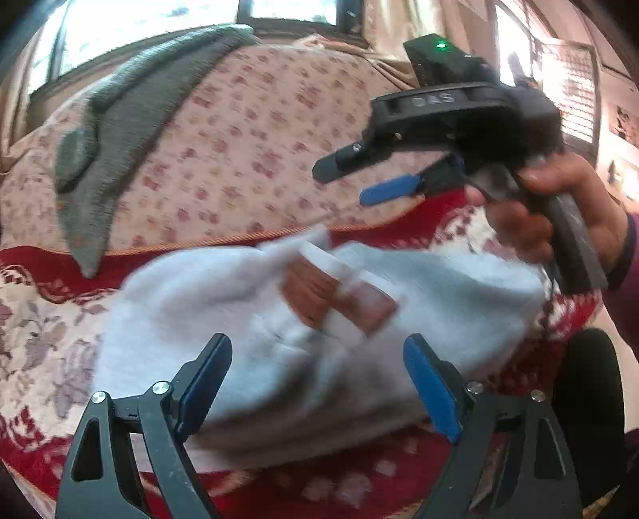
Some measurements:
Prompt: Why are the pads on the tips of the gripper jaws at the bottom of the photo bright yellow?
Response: The pads on those gripper jaws are blue, not yellow.

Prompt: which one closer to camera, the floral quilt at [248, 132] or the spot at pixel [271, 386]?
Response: The spot at pixel [271, 386].

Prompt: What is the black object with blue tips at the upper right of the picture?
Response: A hand-held gripper

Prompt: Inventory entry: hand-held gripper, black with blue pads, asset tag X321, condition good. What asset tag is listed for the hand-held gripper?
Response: X321

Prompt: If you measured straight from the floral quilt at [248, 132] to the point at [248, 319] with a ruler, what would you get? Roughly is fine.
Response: 0.47 m.

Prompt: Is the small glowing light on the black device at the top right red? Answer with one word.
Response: No

